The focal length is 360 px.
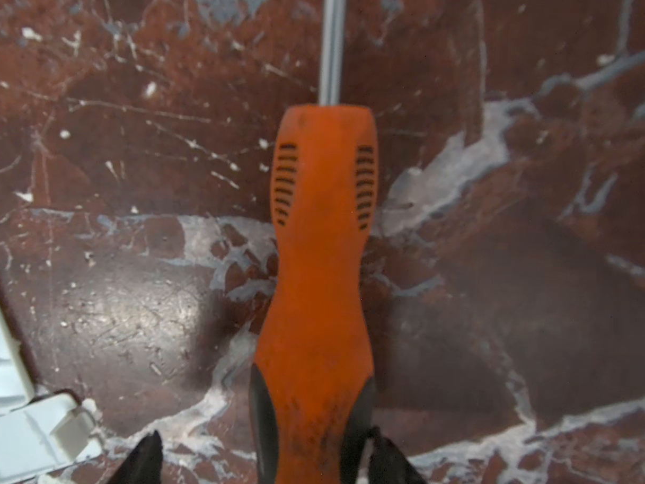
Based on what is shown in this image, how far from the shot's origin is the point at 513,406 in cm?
11.5

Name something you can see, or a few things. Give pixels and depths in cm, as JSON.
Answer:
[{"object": "screwdriver", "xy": [315, 284], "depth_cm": 7.7}]

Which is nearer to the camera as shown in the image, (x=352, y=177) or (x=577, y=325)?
(x=352, y=177)

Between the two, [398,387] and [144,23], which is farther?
[398,387]

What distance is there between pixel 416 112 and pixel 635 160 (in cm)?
5.0

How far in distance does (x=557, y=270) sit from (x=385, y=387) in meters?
0.05

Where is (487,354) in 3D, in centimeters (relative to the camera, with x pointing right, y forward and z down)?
(4.4, 10.9, 3.0)

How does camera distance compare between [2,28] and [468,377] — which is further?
[468,377]

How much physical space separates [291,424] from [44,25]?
0.343 ft

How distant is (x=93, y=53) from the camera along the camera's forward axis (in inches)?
3.08

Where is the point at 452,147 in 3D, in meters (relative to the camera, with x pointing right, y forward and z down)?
(0.029, 0.092, -0.021)

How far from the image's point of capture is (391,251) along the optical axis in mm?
98

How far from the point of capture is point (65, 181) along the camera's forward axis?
8.6 centimetres

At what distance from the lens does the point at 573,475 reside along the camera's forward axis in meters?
0.12

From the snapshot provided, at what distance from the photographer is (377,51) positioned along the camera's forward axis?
8.4cm

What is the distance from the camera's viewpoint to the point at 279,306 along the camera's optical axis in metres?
0.08

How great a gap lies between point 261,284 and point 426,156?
0.05 metres

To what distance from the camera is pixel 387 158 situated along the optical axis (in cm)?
9.1
